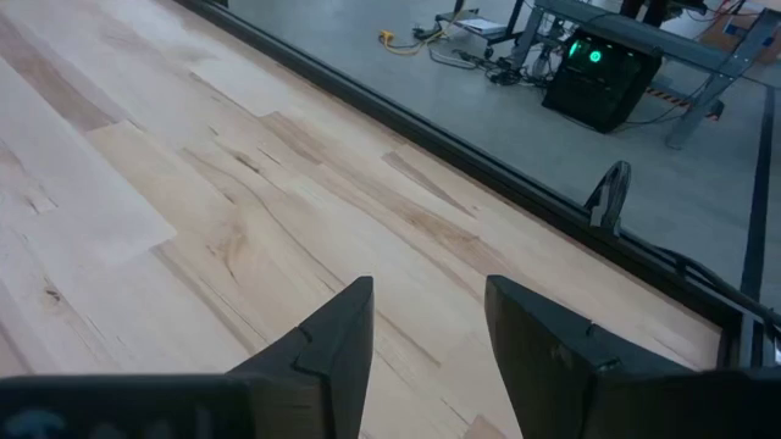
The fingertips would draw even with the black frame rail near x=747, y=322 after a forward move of 5 in.
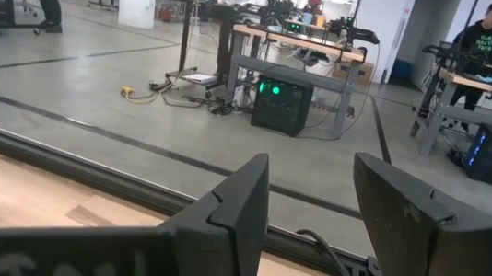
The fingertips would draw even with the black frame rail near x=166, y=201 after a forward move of 8 in.
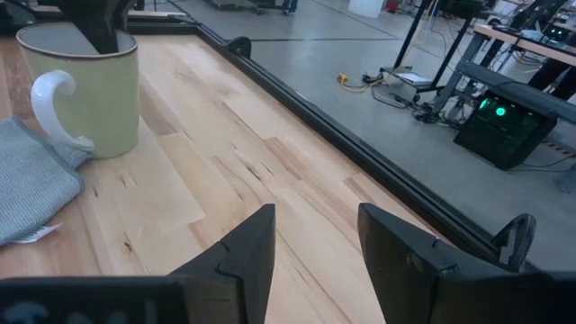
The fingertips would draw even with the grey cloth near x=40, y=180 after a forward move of 6 in.
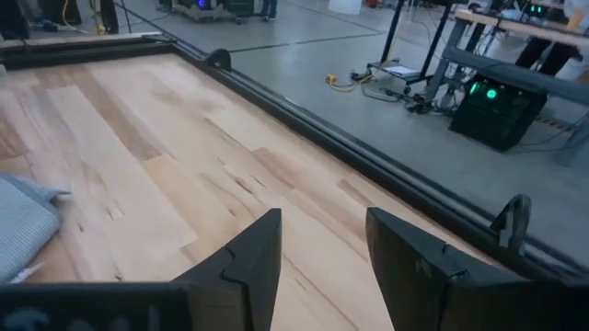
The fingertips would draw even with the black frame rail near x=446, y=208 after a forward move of 9 in.
